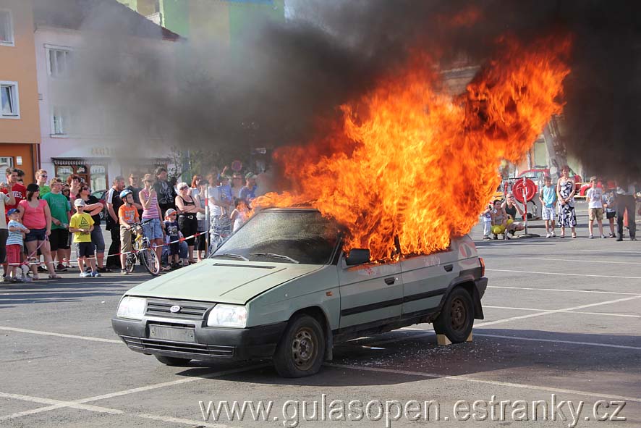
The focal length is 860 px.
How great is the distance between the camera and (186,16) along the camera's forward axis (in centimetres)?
734

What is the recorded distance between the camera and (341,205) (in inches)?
352

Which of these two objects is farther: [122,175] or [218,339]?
[122,175]

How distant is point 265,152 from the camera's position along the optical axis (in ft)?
33.2

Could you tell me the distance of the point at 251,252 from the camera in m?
8.73

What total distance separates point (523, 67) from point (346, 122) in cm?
194

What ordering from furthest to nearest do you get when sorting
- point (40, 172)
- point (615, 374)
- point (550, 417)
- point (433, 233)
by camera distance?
point (40, 172)
point (433, 233)
point (615, 374)
point (550, 417)

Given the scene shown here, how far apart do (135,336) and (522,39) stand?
4807 mm

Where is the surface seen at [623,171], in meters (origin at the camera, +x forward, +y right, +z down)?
(9.13, 3.21, -0.45)

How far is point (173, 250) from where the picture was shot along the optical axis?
59.0 feet

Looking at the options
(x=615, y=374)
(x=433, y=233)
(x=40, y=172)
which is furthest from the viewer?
(x=40, y=172)

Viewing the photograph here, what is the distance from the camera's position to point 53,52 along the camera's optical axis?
7.04m

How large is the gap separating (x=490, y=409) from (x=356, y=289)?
83.4 inches

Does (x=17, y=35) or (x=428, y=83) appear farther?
(x=428, y=83)

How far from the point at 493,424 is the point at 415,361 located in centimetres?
237

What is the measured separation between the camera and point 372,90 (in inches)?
367

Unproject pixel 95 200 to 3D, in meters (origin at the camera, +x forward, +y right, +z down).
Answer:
(17.55, -4.59, -0.28)

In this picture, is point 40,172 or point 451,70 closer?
point 451,70

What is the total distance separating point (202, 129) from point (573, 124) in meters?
3.98

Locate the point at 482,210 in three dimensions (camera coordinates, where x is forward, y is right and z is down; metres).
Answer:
(9.62, 1.81, -0.04)

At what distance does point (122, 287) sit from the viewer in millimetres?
14898

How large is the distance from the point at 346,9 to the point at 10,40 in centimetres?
403

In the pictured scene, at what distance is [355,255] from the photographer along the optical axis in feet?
27.4
